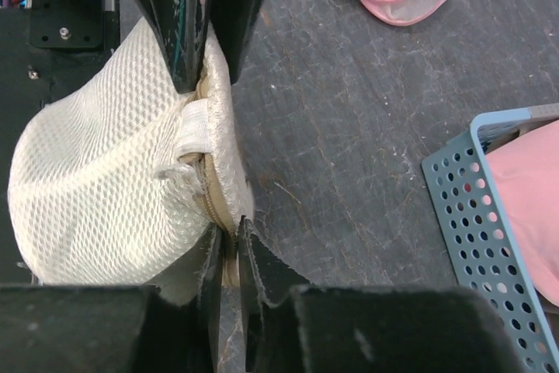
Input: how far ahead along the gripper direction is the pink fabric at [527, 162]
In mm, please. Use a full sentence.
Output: Ignoring sideways offset, the pink fabric at [527, 162] is ahead of the fingertips along the approach axis by 126 millimeters.
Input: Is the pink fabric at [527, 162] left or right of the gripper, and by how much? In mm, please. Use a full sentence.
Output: The left-right offset of the pink fabric at [527, 162] with respect to the end effector is 266 millimeters to the right.
